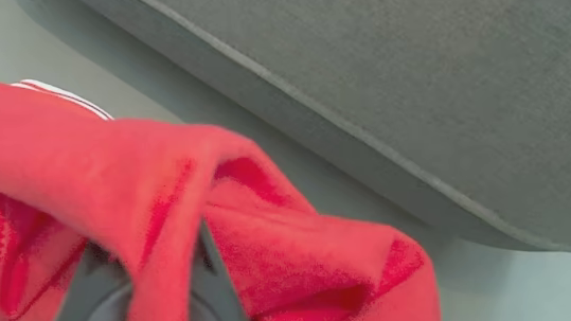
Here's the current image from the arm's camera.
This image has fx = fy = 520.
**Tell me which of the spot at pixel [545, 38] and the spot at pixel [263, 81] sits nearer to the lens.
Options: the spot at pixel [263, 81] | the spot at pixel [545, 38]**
the spot at pixel [545, 38]

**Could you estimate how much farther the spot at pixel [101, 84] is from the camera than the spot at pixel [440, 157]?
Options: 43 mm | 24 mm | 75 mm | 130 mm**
75 mm

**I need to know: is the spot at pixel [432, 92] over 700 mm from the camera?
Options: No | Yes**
No

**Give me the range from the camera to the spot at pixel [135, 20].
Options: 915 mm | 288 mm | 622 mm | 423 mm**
423 mm

